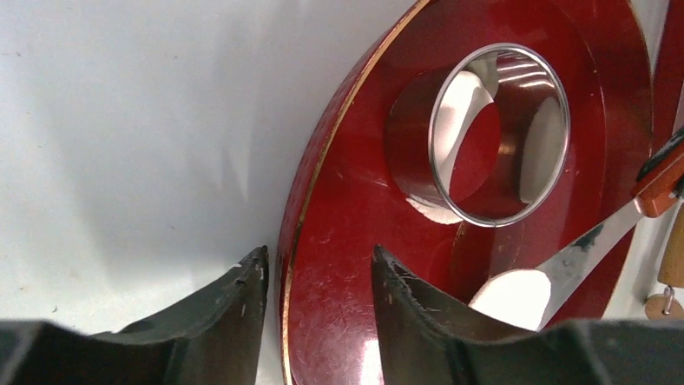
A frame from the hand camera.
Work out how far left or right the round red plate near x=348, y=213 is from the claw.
1.3 centimeters right
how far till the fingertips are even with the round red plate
2.3 centimeters
